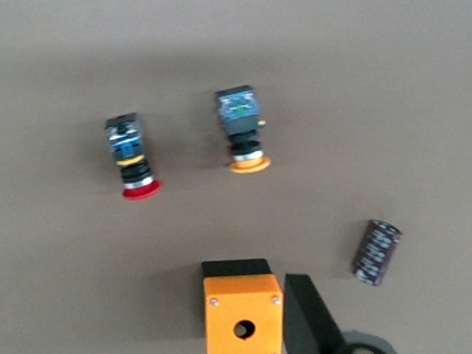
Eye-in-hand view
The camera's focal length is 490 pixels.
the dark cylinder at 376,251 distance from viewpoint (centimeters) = 50
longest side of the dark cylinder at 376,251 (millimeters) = 68
